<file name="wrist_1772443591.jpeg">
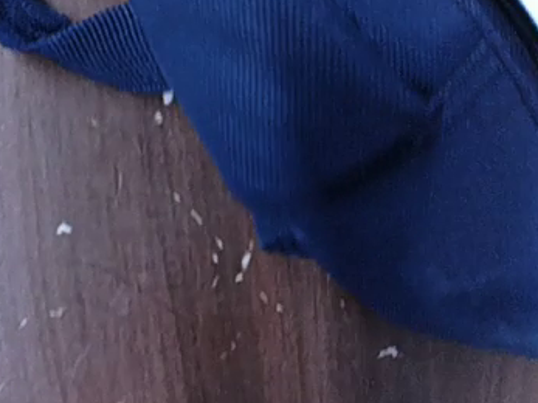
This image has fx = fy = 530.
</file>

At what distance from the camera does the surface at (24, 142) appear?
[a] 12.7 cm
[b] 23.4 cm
[a]
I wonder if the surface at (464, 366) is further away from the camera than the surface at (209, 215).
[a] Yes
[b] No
[a]
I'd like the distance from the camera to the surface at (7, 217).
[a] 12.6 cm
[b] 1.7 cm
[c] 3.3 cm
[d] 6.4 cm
[a]
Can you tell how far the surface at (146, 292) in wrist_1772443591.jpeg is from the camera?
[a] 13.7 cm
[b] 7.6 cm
[a]
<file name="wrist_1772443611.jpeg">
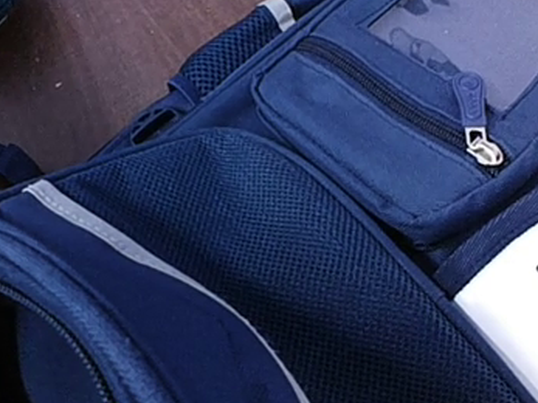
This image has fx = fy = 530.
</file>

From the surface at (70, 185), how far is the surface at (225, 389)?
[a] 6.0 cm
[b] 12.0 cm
[b]
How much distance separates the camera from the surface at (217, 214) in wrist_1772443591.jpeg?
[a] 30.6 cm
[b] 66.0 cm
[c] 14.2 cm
[c]
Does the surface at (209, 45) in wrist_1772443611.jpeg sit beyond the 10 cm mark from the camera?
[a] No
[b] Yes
[b]
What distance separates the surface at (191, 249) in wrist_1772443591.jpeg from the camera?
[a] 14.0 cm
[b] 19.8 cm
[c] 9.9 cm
[a]
